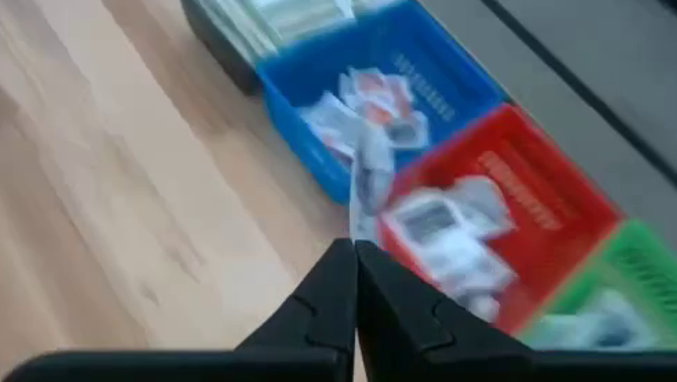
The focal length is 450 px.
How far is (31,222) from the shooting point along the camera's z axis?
266 mm

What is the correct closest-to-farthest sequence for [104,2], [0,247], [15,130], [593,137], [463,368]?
[463,368] → [0,247] → [15,130] → [104,2] → [593,137]

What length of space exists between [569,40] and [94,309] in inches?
83.69

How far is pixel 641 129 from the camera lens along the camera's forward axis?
1.789 meters

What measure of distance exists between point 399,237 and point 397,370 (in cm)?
21.7

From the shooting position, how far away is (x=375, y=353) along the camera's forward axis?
0.274 ft

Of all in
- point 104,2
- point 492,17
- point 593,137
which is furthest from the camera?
point 492,17

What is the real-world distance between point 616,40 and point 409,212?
2.187 meters

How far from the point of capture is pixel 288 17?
1.060 feet

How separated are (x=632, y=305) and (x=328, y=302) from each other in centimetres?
35.0

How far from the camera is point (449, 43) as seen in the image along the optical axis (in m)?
0.347

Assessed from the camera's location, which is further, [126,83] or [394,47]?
[394,47]

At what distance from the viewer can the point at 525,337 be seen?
0.859ft

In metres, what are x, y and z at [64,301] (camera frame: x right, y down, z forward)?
(-0.161, 0.064, 0.253)

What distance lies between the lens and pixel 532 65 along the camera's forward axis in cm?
178.7

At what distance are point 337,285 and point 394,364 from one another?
1.6 centimetres

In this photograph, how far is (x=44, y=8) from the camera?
0.333 metres

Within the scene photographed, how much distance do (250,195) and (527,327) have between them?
191 mm

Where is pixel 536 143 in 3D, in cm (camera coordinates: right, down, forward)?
(14.4, -3.5, 33.3)

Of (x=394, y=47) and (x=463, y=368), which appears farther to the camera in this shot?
(x=394, y=47)

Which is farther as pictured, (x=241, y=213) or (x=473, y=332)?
(x=241, y=213)

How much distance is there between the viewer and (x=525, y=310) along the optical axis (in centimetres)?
27.2

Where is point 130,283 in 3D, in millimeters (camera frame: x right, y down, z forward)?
(-127, 56, 267)
